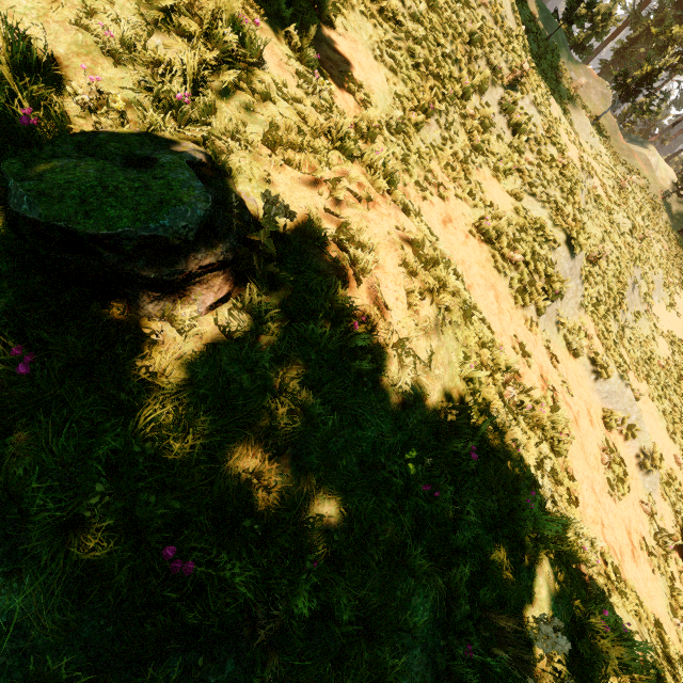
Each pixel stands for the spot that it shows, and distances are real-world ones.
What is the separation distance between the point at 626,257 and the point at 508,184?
9.87 m

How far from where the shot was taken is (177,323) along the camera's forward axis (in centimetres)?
230

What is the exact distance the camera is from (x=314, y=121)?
3977mm

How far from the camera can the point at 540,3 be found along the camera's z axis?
2798 centimetres

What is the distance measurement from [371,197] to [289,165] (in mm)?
998

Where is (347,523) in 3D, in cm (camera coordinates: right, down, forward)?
(4, 128, 241)

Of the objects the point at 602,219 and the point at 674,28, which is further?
the point at 674,28

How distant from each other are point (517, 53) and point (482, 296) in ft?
35.4

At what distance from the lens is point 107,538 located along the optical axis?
5.82ft

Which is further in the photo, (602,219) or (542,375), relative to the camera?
(602,219)

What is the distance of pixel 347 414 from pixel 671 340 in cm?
2312

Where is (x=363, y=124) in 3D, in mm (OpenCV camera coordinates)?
(381, -3786, 5953)

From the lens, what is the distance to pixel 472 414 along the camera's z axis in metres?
3.66

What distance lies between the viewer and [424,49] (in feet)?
28.5

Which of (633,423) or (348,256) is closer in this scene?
(348,256)

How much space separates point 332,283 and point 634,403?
12583 millimetres

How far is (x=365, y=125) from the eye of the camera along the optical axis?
610 centimetres

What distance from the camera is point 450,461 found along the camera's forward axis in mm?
3004

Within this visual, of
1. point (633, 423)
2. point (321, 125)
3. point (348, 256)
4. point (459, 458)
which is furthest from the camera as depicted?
point (633, 423)

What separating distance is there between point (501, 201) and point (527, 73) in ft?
21.0

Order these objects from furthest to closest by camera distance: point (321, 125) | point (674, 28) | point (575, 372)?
point (674, 28)
point (575, 372)
point (321, 125)

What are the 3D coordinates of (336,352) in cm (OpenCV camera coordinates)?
(-4, 9, 271)

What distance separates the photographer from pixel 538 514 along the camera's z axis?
3520 mm
